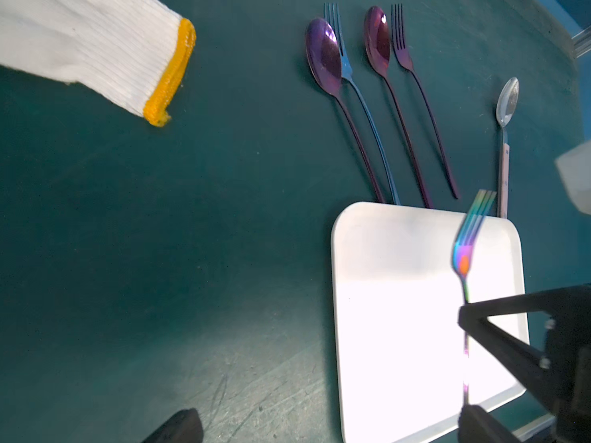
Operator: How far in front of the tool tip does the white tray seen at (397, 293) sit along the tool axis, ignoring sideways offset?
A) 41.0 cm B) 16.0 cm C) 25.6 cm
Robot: B) 16.0 cm
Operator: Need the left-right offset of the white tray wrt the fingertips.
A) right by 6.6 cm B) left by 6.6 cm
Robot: A) right by 6.6 cm
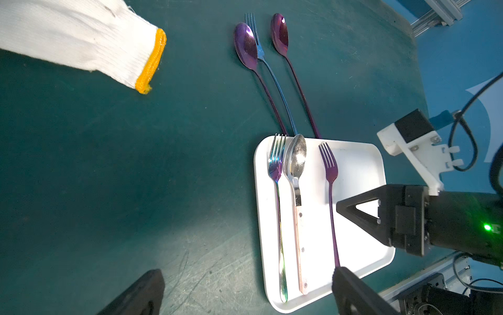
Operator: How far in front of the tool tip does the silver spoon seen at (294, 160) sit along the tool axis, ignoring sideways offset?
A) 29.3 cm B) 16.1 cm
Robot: B) 16.1 cm
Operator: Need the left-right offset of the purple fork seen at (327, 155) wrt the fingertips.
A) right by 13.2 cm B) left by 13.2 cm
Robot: A) right by 13.2 cm
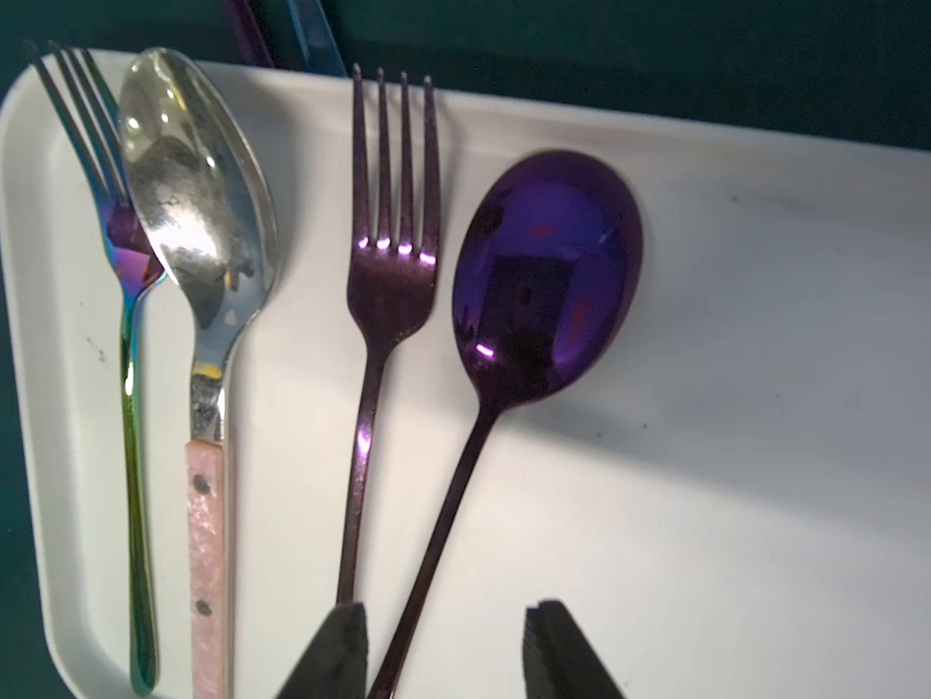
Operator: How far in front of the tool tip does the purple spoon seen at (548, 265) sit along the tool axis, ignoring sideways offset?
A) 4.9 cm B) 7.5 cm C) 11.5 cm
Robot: A) 4.9 cm
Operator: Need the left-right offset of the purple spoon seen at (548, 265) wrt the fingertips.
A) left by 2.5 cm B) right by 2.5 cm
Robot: B) right by 2.5 cm
